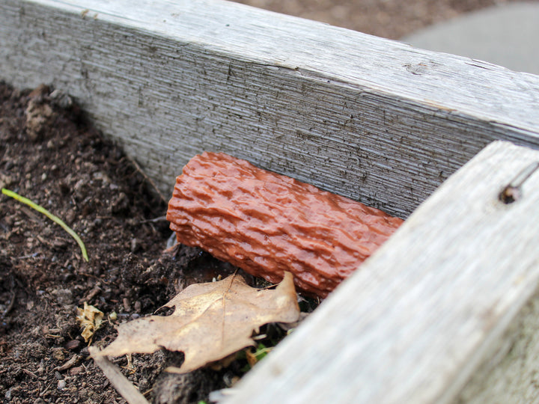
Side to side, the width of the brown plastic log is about 1.6 inches.
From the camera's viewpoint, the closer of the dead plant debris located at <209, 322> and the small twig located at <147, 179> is the dead plant debris.
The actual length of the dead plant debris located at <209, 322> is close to 3.0 inches.
